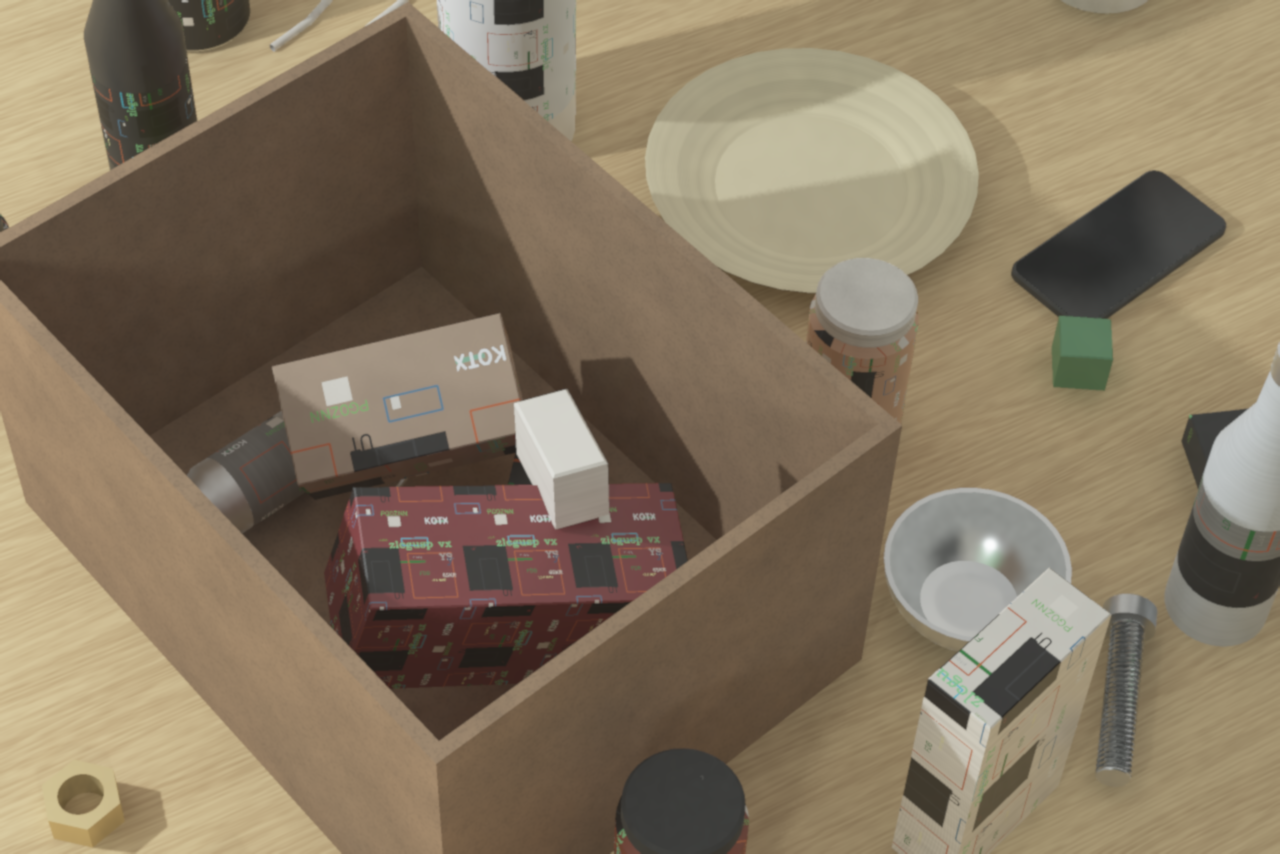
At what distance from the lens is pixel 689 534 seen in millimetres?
1525

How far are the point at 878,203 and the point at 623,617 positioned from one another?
0.54m

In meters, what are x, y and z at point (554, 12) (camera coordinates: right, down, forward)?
(-0.053, -0.257, 1.604)

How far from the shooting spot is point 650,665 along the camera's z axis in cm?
127.6

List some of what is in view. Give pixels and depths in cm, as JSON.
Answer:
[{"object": "block", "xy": [562, 458], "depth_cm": 131.4}]

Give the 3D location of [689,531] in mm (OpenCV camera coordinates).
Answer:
(29, 62, 1526)

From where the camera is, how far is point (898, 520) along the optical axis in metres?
1.49

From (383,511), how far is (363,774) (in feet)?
0.43

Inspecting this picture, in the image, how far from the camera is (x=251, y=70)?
1.75 metres

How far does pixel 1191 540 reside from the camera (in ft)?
4.75

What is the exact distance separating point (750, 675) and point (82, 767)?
1.196ft

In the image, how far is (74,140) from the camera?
5.606 feet

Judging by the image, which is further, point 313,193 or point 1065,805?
point 313,193

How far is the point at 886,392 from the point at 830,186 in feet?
0.76

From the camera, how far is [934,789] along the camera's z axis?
1330 millimetres

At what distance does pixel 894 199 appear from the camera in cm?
169.0

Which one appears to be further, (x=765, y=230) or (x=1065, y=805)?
(x=765, y=230)

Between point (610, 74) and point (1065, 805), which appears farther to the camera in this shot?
point (610, 74)
